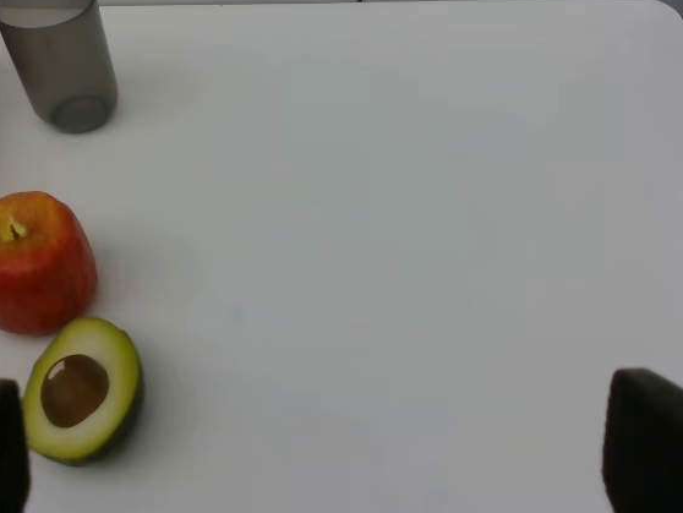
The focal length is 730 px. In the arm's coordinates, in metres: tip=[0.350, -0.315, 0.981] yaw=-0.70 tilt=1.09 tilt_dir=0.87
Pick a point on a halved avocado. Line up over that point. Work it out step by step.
Halved avocado: pixel (82, 387)
Where the gripper would land: below the image
Offset right in the image ≈ -0.108 m
Offset up in the image ≈ 0.122 m
Image right, in the arm's axes = (cos(yaw), sin(yaw)) = (cos(-0.70), sin(-0.70)) = (0.765, -0.644)
Image up, in the arm's axes = (-sin(yaw), cos(yaw)) = (0.644, 0.765)
Move = offset right × image right + offset up × image up = -0.108 × (0.765, -0.644) + 0.122 × (0.644, 0.765) = (-0.004, 0.163) m
Goal = tip + move = (0.350, -0.315) + (-0.004, 0.163) = (0.346, -0.152) m
Length of the move = √((-0.004)² + 0.163²) = 0.163 m
Lined up before the move (within 0.02 m)? 0.163 ≥ 0.02, so no
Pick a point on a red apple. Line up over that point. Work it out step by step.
Red apple: pixel (26, 260)
Where the gripper would land: below the image
Offset right in the image ≈ -0.147 m
Offset up in the image ≈ 0.190 m
Image right, in the arm's axes = (cos(yaw), sin(yaw)) = (cos(-0.70), sin(-0.70)) = (0.765, -0.644)
Image up, in the arm's axes = (-sin(yaw), cos(yaw)) = (0.644, 0.765)
Move = offset right × image right + offset up × image up = -0.147 × (0.765, -0.644) + 0.190 × (0.644, 0.765) = (0.010, 0.240) m
Goal = tip + move = (0.350, -0.315) + (0.010, 0.240) = (0.360, -0.075) m
Length of the move = √(0.010² + 0.240²) = 0.240 m
Lined up before the move (within 0.02 m)? 0.240 ≥ 0.02, so no
